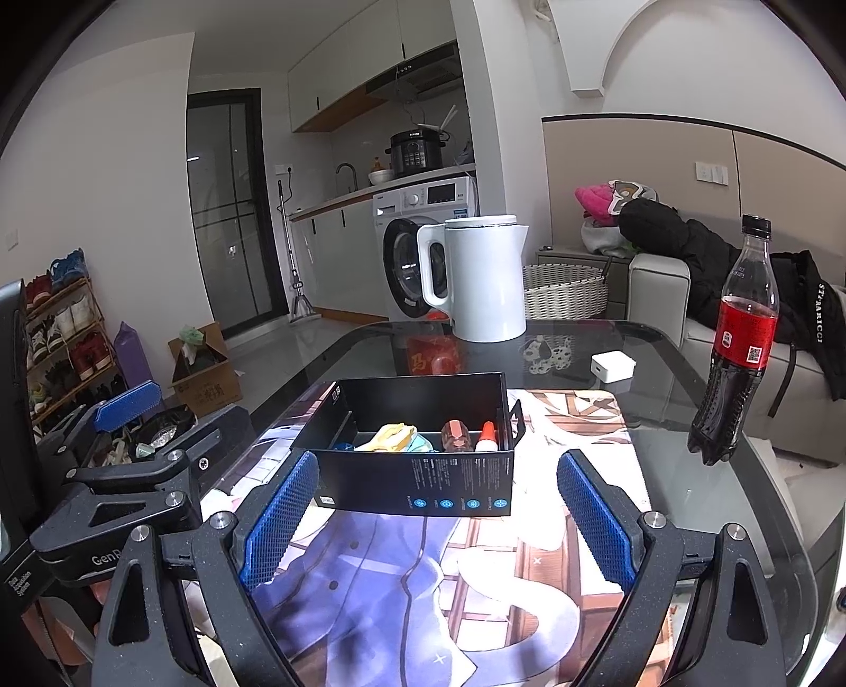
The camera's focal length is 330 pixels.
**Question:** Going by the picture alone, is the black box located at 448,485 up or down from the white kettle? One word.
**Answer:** Down

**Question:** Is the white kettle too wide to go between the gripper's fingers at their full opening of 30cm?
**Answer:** No

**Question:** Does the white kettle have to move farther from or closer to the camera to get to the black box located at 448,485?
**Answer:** Closer

